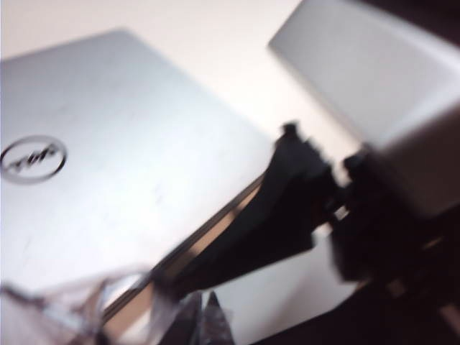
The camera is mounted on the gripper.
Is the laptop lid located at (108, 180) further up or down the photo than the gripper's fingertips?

up

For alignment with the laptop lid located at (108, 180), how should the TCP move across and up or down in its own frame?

left by 8.0 cm, then down by 3.3 cm

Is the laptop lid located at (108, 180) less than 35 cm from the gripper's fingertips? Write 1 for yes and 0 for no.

1

